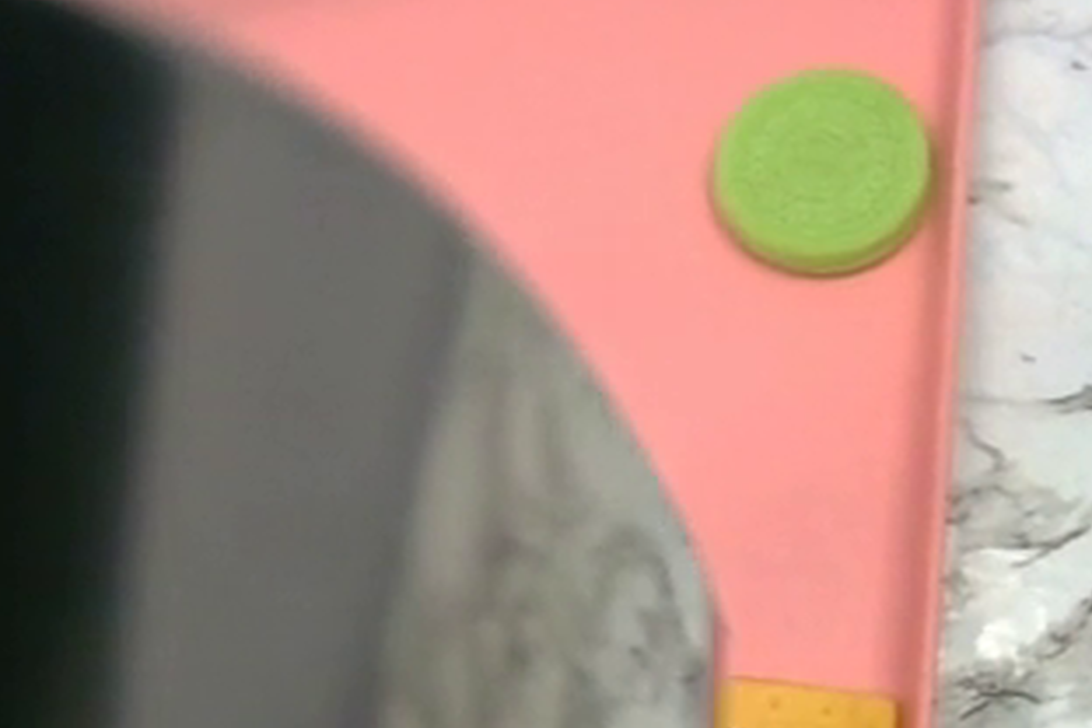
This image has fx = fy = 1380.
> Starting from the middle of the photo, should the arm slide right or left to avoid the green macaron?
Left.
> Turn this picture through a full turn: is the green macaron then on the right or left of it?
Right.
